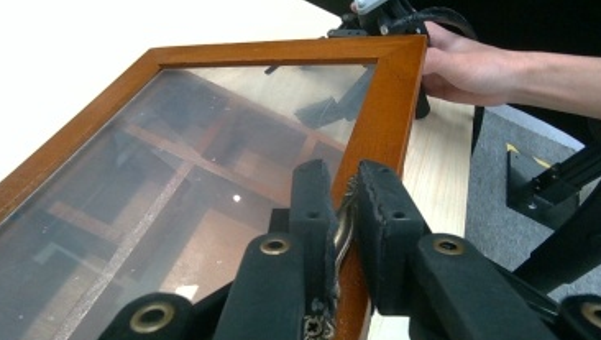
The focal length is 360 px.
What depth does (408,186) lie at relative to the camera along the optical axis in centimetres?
33.7

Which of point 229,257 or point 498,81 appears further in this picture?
point 498,81

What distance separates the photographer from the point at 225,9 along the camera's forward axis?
41.5 cm

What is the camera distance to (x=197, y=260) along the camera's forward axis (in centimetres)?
16.2

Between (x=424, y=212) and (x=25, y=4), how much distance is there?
0.420m

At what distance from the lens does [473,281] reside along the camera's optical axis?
61 millimetres

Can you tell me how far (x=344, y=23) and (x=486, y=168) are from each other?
134.2cm

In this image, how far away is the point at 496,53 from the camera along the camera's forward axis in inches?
12.04

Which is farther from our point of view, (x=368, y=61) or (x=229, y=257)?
(x=368, y=61)

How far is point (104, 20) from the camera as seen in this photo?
350 millimetres

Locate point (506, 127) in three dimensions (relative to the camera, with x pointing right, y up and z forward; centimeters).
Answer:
(98.2, 20.3, 166.9)

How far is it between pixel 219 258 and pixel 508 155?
1678 mm

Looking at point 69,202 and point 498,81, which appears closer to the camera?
point 69,202

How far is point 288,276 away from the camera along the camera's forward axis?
0.206 ft

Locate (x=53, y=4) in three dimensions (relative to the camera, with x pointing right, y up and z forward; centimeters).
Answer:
(-23.9, 16.1, 34.3)

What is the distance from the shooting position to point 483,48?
31.1cm

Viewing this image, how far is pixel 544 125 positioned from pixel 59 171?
198.3cm
